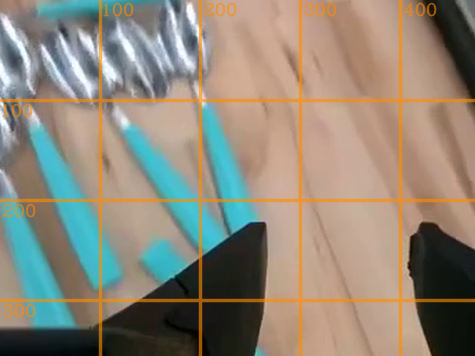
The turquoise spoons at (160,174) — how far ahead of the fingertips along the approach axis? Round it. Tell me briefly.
It's 0.18 meters.
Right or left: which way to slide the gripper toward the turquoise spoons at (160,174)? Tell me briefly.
Left, I think.
